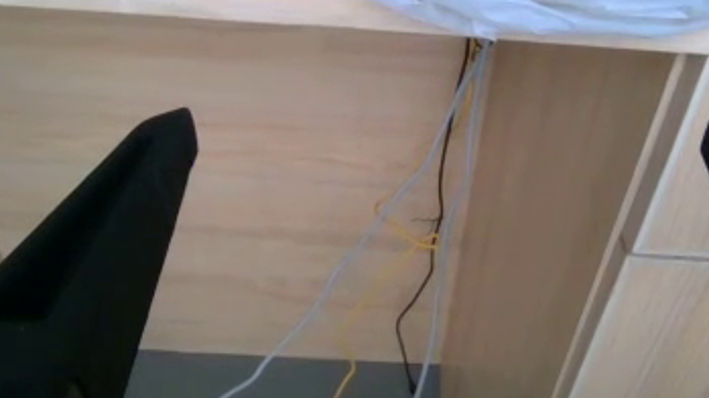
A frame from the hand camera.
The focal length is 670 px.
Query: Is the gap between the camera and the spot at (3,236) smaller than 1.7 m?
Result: Yes.
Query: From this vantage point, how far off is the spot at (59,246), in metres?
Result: 0.093 m.
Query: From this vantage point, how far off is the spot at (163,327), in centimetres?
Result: 122.4 cm.
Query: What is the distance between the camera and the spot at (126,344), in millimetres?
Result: 101 mm.
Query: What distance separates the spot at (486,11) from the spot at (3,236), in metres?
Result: 1.046 m.
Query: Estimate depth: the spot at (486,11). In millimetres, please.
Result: 246 mm.
